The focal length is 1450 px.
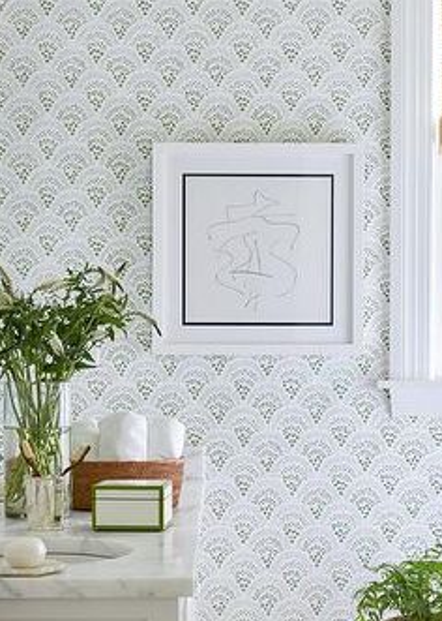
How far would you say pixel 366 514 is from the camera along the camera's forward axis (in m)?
3.71

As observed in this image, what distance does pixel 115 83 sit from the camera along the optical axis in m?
3.75

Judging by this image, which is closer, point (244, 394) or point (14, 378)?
point (14, 378)

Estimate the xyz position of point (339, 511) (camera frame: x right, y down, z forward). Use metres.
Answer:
(0.31, 0.52, 3.71)

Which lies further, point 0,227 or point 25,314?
point 0,227

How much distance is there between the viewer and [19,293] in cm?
369

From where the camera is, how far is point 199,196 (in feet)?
12.1

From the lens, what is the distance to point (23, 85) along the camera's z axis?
3.74m

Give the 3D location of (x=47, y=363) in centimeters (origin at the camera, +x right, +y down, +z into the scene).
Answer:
(-35, 11, 295)

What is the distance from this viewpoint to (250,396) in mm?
3716

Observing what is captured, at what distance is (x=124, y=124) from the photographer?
3.75 meters

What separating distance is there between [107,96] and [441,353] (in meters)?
1.09

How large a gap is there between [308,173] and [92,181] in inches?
21.7

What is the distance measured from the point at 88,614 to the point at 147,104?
1820 mm

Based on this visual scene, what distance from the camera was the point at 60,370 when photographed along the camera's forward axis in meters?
2.93

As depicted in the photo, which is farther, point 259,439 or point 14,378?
point 259,439

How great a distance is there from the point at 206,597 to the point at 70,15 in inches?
60.2

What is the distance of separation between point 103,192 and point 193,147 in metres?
0.26

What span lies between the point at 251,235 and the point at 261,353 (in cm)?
30

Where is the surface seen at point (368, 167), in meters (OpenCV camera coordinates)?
(0.38, -0.37, 3.74)

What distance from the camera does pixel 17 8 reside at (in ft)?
12.3
